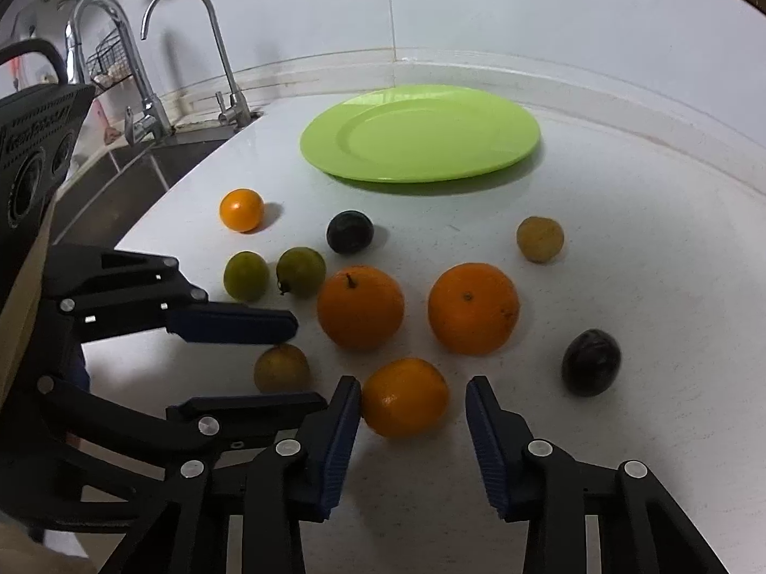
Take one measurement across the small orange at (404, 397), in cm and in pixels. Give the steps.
True size: about 3.0 cm
Opposite edges: (395, 360), (414, 436)
Size in the image = sqrt((414 - 395)^2 + (436 - 360)^2) = 78 px
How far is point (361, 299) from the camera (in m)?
0.138
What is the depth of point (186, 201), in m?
0.270
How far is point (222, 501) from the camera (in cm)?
5.9
